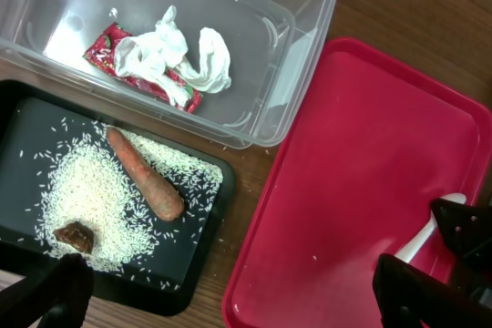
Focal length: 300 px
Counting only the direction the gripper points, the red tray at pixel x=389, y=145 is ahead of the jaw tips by 30.6 cm.
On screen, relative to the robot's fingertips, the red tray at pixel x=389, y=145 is higher.
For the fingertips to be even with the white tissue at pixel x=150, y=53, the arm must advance 26.9 cm.
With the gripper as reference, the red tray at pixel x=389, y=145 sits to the right.
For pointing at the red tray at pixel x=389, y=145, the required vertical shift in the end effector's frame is down.
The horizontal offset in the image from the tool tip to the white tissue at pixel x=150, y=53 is 8.9 cm to the left.
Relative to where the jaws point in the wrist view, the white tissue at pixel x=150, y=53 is 4.1 cm up.
